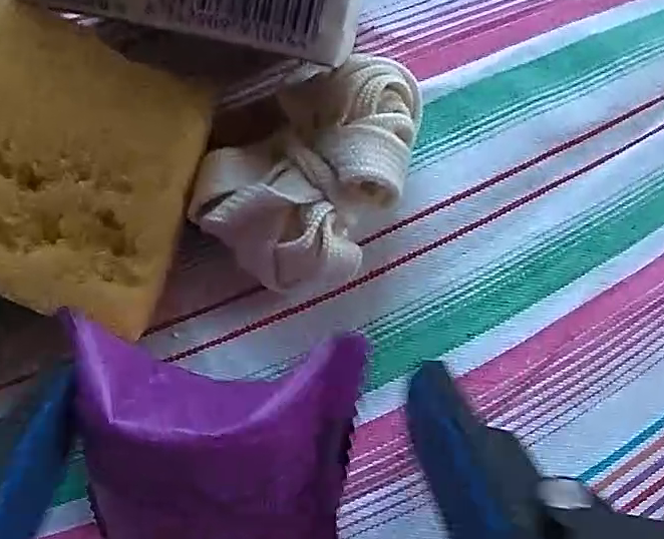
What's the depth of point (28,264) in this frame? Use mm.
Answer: 111 mm.
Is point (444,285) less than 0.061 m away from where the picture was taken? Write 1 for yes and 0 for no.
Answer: 0
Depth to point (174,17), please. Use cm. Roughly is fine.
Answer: 11 cm.
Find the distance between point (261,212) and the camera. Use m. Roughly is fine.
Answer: 0.12 m.
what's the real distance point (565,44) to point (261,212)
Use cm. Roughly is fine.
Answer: 10 cm.
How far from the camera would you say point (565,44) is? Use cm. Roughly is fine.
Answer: 16 cm.
